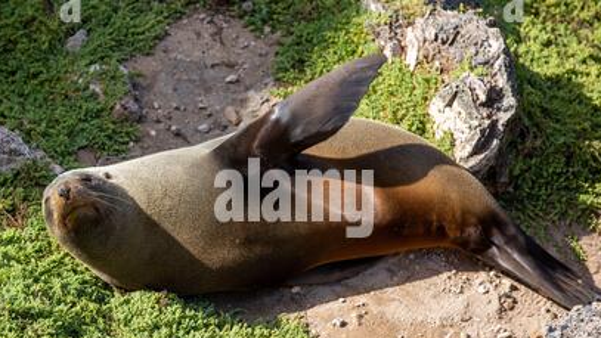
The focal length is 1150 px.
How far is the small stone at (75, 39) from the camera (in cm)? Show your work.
Edge pixels: (66, 49), (87, 32)
Actual size: about 16.3 cm
Size in pixels = sqrt((87 - 66)^2 + (49 - 32)^2) = 27 px
Distance = focal length * actual size / size in pixels = 1150 * 16.3 / 27 = 694.3 cm
